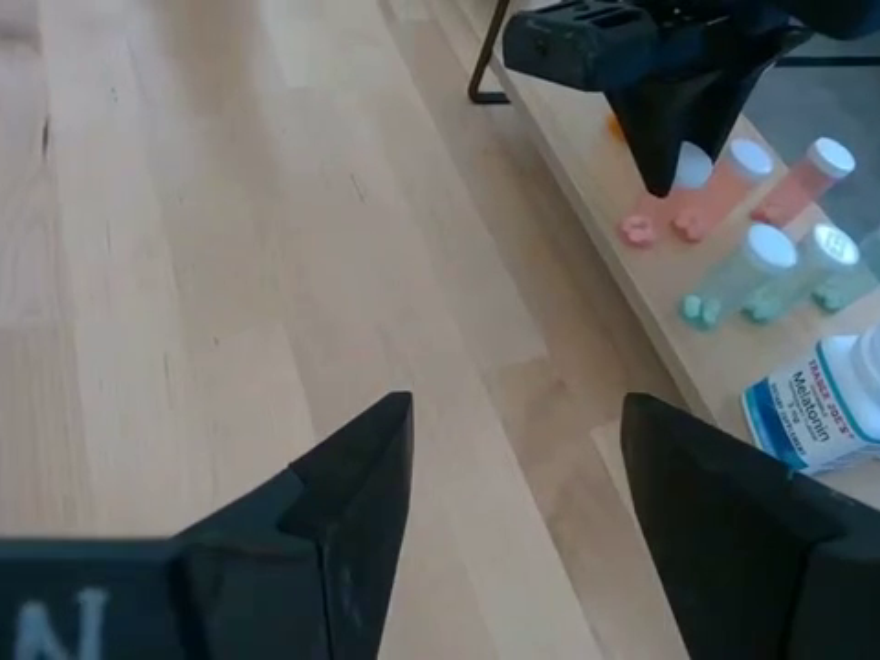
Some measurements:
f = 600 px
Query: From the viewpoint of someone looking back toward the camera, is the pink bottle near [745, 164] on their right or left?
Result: Left.
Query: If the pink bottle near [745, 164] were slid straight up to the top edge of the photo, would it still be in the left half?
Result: No.
